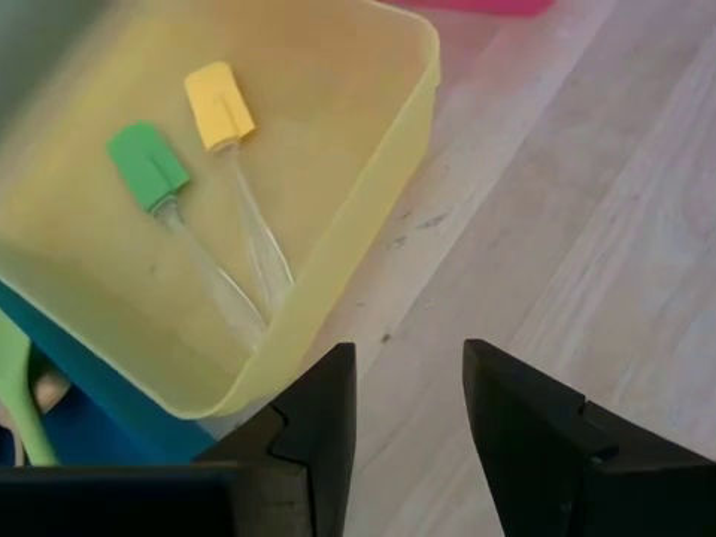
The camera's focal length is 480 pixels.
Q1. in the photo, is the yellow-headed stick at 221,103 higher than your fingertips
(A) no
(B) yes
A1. B

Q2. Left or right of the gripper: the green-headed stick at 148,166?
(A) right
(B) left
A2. B

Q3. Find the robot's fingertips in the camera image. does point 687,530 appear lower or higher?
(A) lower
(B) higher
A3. A

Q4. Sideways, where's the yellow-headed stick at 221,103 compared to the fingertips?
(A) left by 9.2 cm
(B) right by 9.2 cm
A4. A

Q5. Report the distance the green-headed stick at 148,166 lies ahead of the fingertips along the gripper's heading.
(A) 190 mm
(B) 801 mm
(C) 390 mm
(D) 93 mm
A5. A

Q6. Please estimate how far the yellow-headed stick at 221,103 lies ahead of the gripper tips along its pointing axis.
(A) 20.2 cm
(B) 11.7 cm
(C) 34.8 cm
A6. A

